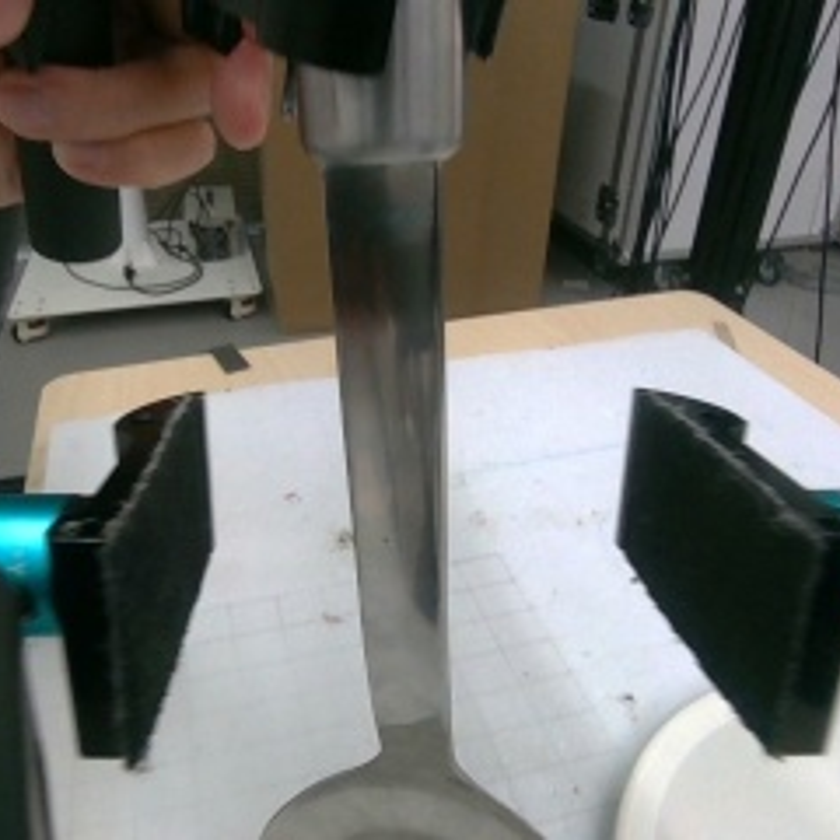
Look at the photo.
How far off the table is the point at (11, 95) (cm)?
approximately 25.0 centimeters
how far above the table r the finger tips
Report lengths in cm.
approximately 20.9 centimeters
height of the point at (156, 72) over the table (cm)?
approximately 25.3 centimeters
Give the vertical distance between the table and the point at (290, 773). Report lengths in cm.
approximately 0.0 centimeters
